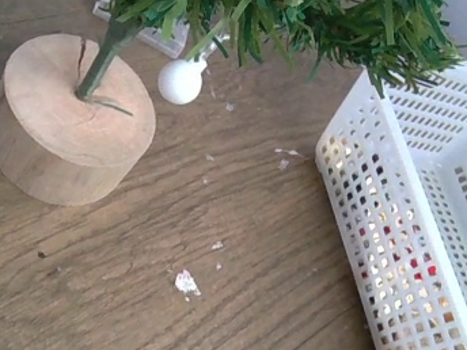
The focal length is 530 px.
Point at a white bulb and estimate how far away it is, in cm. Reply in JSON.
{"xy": [181, 79], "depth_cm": 18.4}
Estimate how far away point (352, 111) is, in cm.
41.4
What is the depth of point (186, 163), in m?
0.402
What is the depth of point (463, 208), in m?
0.553
